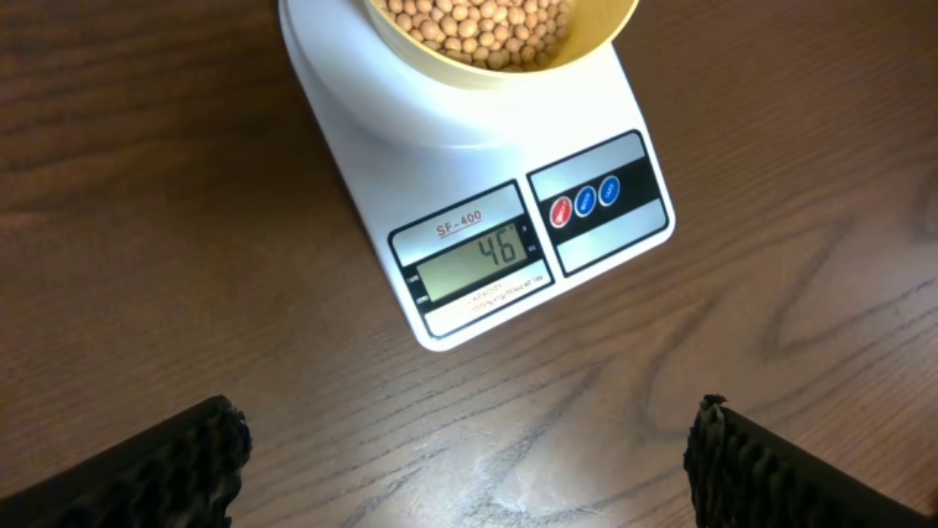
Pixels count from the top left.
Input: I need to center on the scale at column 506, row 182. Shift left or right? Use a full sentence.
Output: In the photo, the scale at column 506, row 182 is found to the right of the gripper.
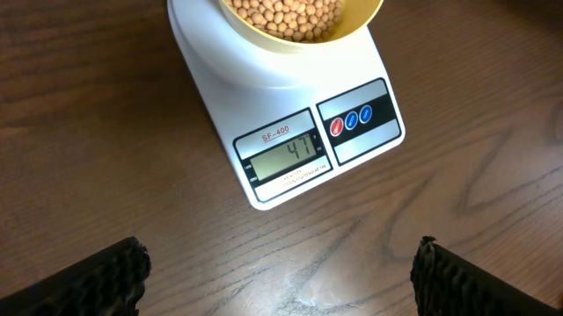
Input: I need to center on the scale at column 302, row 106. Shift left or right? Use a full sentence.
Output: In the photo, the scale at column 302, row 106 is found to the right of the gripper.
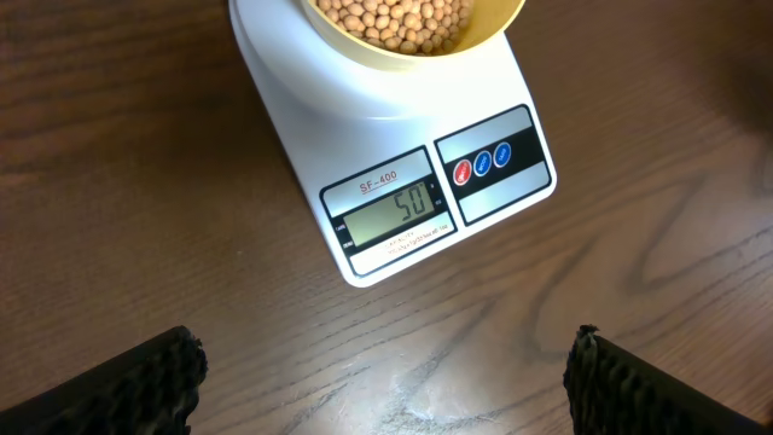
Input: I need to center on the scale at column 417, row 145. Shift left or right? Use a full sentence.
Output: In the photo, the scale at column 417, row 145 is found to the right of the gripper.
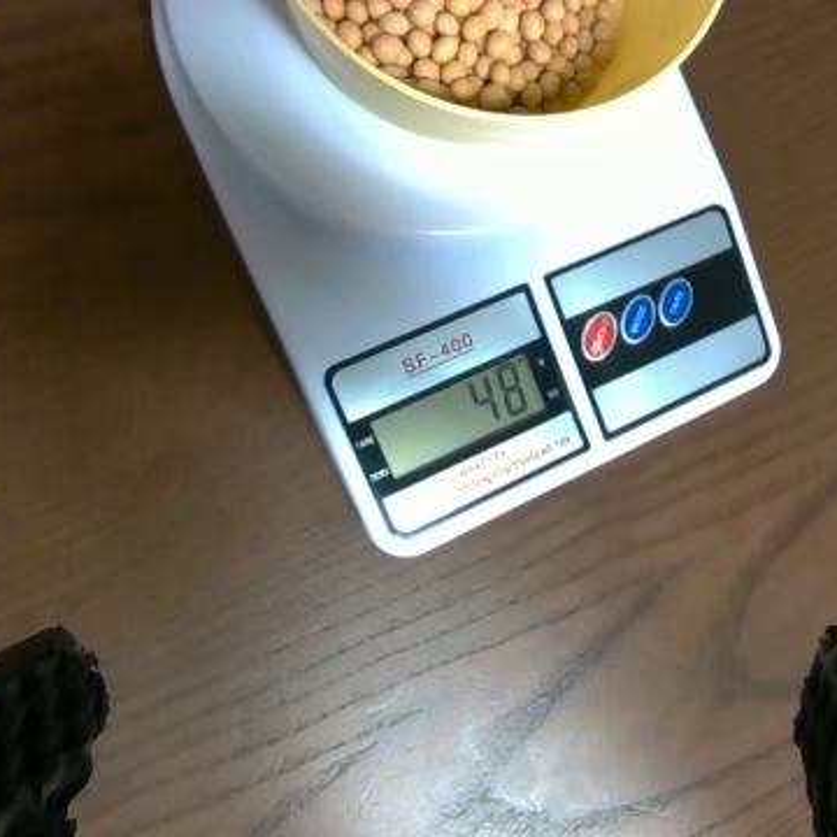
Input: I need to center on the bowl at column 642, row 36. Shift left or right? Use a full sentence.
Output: In the photo, the bowl at column 642, row 36 is found to the right of the gripper.
